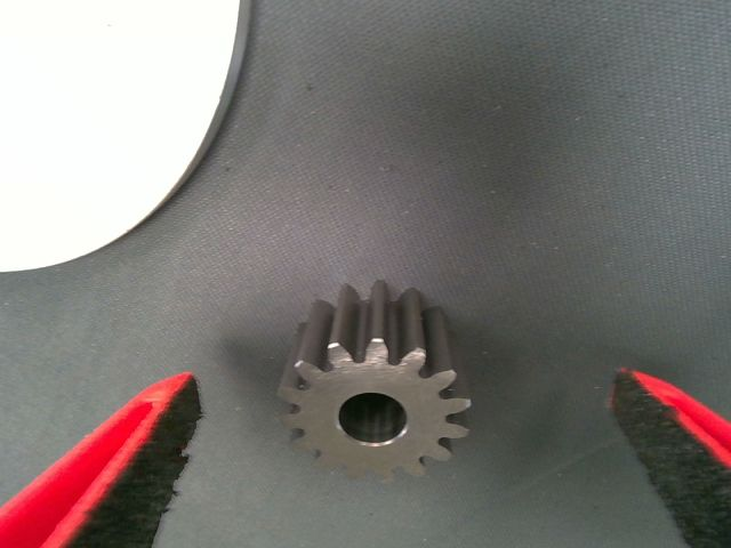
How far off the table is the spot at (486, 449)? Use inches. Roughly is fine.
Its height is 0 inches.
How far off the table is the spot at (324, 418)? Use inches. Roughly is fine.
Its height is 1 inch.
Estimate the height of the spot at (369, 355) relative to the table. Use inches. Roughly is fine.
It's 1 inch up.
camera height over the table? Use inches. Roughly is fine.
It's 4 inches up.
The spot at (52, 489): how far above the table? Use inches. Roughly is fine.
Its height is 2 inches.
